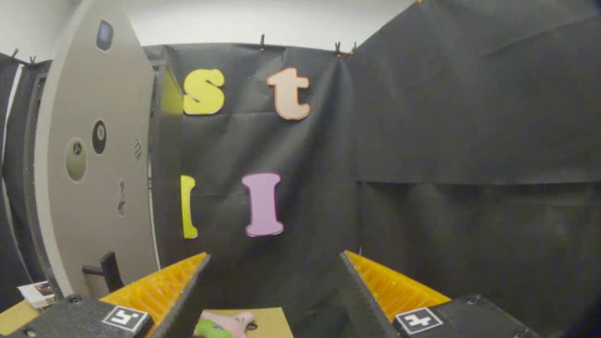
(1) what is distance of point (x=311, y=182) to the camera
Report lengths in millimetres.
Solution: Close to 1126 mm.
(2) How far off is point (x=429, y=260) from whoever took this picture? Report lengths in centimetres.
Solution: It's about 69.6 cm away.
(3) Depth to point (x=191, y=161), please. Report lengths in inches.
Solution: Approximately 39.2 in.
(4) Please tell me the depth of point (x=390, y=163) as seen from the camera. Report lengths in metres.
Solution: It's 0.892 m away.
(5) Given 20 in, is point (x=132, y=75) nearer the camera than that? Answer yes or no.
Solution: Yes
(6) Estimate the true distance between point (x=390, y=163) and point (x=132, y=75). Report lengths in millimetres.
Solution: Estimated: 854 mm.
